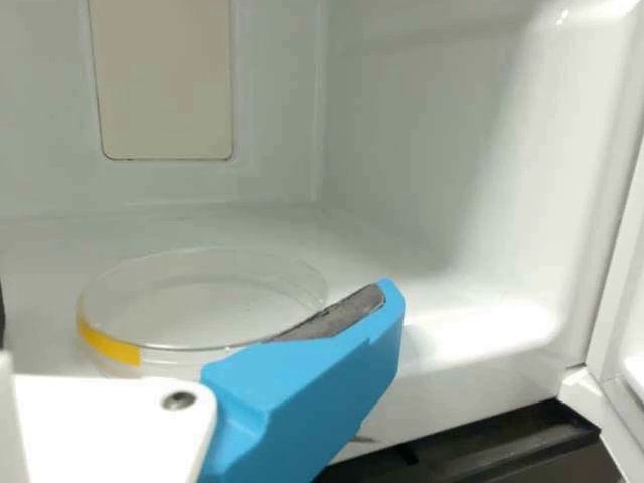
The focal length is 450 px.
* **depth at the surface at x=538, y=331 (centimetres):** 17.0
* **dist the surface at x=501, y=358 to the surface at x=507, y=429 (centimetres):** 3.1
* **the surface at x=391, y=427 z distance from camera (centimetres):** 15.3
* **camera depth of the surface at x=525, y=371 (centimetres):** 16.9
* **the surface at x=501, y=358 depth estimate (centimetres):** 16.2
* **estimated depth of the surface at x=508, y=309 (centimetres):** 18.5
